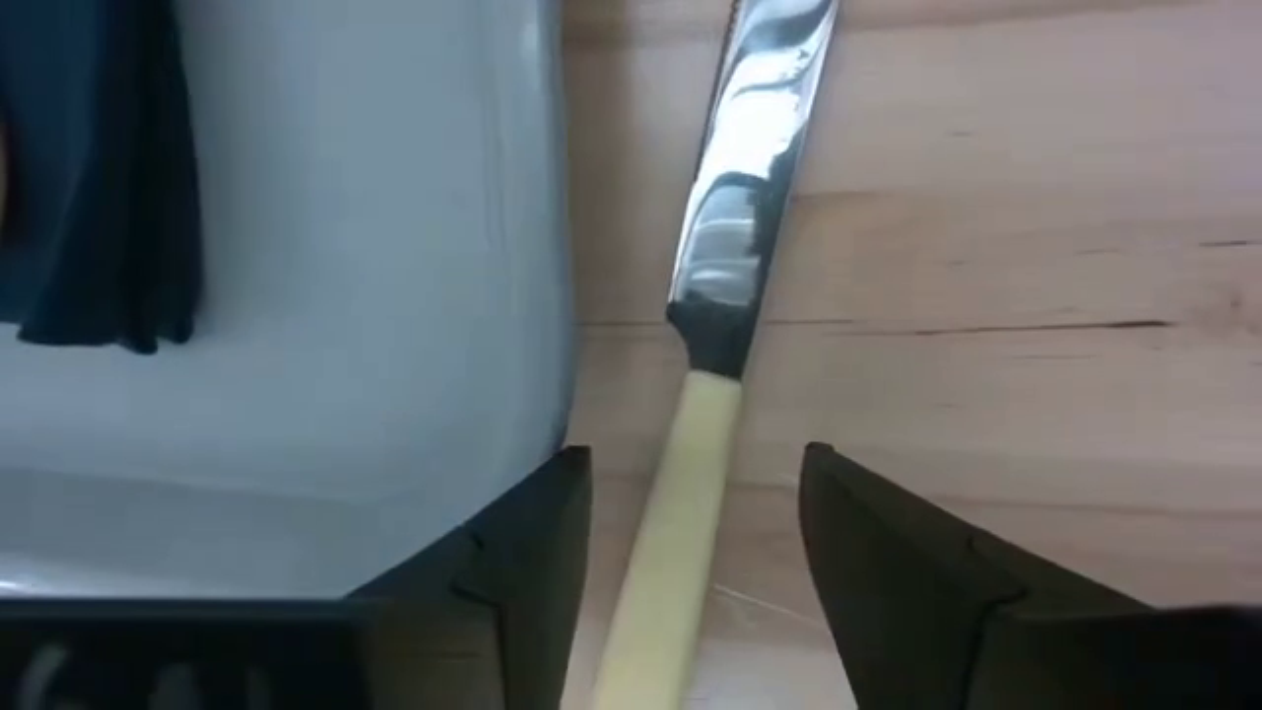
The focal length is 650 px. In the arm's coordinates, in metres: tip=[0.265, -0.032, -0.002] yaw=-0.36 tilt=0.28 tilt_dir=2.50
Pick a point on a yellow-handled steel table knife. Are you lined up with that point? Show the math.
Yellow-handled steel table knife: pixel (714, 296)
Going straight down, the gripper lands at: (703, 450)
Gap right in the picture: about 0.000 m
Gap up in the picture: about 0.028 m
Picture right, in the arm's axes = (cos(yaw), sin(yaw)) = (cos(-0.36), sin(-0.36)) = (0.936, -0.352)
Picture up, in the arm's axes = (-sin(yaw), cos(yaw)) = (0.352, 0.936)
Move = gap right * picture right + gap up * picture up = 0.000 * (0.936, -0.352) + 0.028 * (0.352, 0.936) = (0.010, 0.026) m
Target = tip + move = (0.265, -0.032) + (0.010, 0.026) = (0.275, -0.006) m
Length of the move = sqrt(0.010^2 + 0.026^2) = 0.028 m
Lined up (within 0.02 m)? 0.028 >= 0.02, so no
